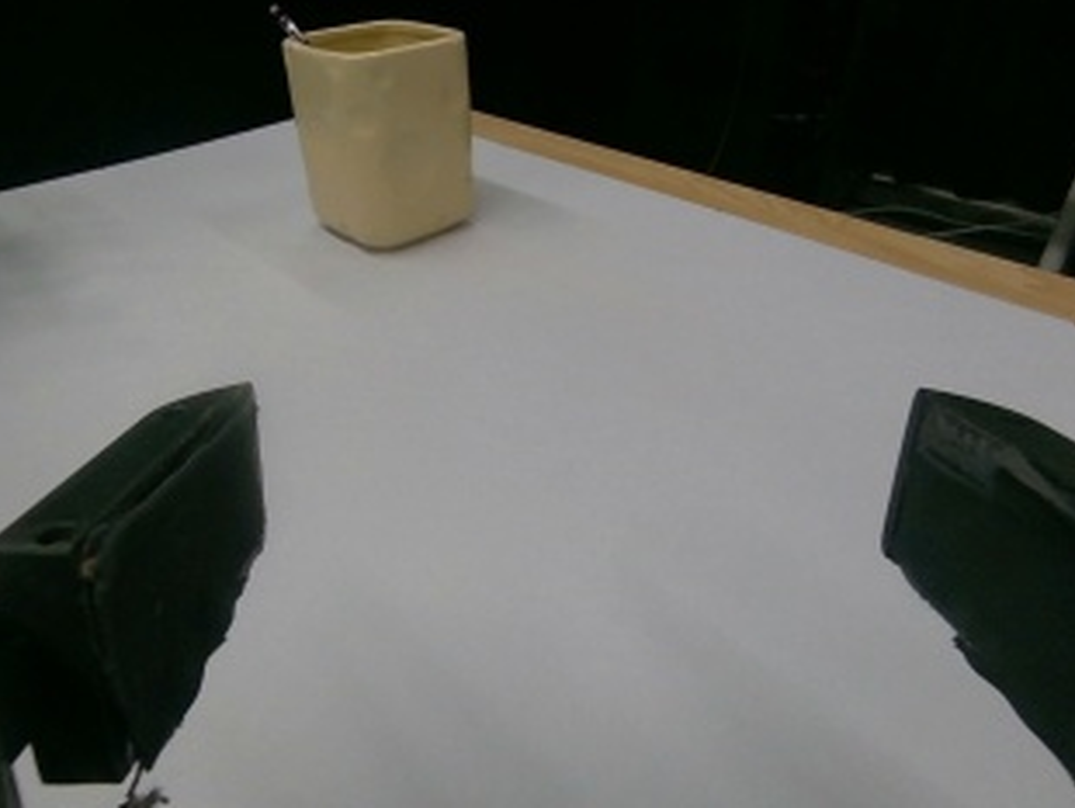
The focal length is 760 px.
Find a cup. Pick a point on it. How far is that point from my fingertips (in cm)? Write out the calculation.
Where the fingertips would meet: at (557, 435), depth ≈ 11.2 cm
Cup: at (372, 71), depth ≈ 38.0 cm
Forward = object depth - fingertip depth = 38.0 - 11.2 = 26.8 cm
Right of the fingertips ≈ -7.2 cm
Down from the fingertips ≈ -16.8 cm
Distance = sqrt(forward^2 + right^2 + down^2) = sqrt(26.8^2 + (-7.2)^2 + (-16.8)^2) = 32.4 cm
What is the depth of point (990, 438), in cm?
7.6
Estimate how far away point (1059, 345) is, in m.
0.340
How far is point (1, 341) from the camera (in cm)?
37.7
